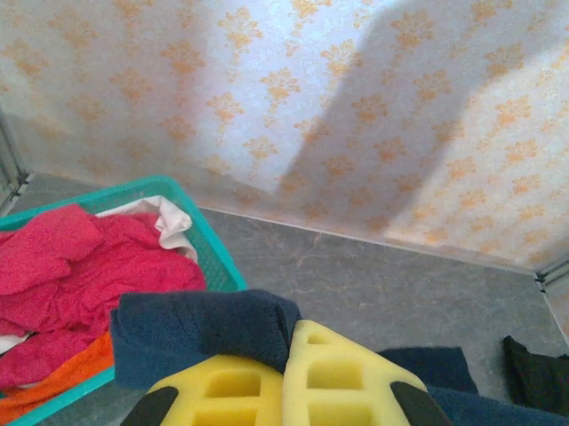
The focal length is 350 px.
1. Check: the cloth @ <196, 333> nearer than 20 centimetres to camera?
yes
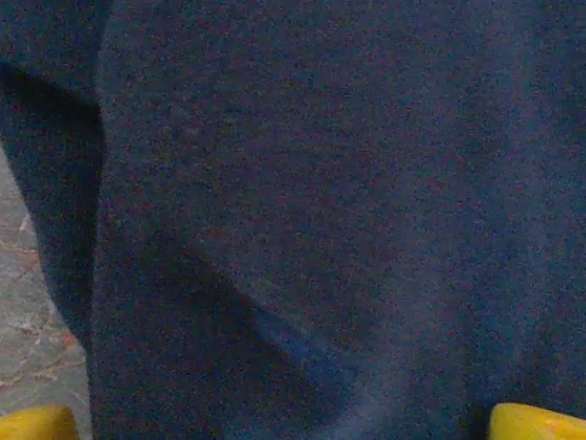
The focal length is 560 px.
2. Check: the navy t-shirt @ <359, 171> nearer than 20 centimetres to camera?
yes
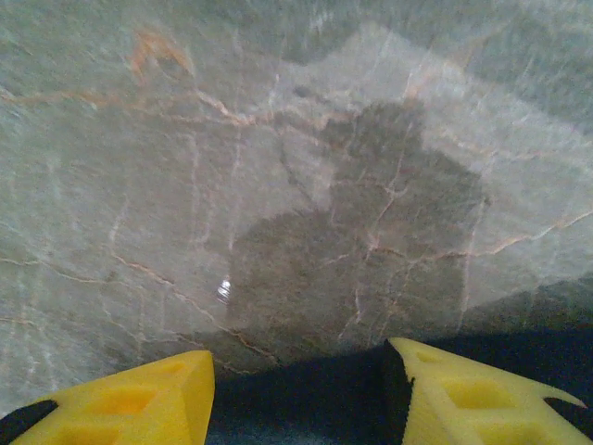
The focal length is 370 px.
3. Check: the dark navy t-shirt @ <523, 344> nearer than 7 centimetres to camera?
no
